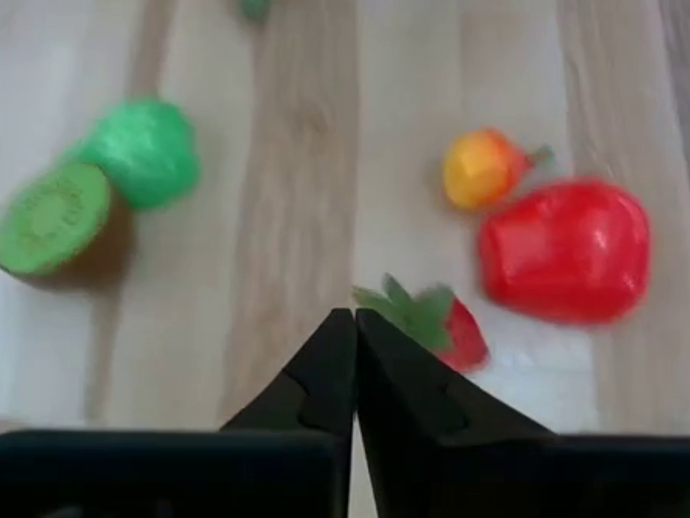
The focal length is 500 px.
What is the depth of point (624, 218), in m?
0.170
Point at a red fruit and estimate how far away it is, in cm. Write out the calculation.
Pixel: (565, 241)
Edge pixels: (563, 183), (563, 322)
Size in the image = 322 - 183 = 139 px
Actual size ≈ 4.9 cm
Distance = focal length × actual size / size in the image = 500 × 4.9 / 139 = 17.6 cm
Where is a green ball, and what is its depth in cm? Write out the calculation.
Pixel: (140, 143)
Edge pixels: (108, 116), (188, 191)
Size in the image = √((188 - 108)² + (191 - 116)²) = 110 px
Actual size ≈ 4.3 cm
Distance = focal length × actual size / size in the image = 500 × 4.3 / 110 = 19.5 cm
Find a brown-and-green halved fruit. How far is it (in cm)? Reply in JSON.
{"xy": [64, 228], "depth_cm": 17.2}
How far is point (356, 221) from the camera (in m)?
0.202
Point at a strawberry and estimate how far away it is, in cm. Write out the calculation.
Pixel: (432, 317)
Edge pixels: (384, 283), (488, 353)
Size in the image = √((488 - 384)² + (353 - 283)²) = 125 px
Actual size ≈ 4.5 cm
Distance = focal length × actual size / size in the image = 500 × 4.5 / 125 = 18.0 cm
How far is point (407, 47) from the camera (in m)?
0.225
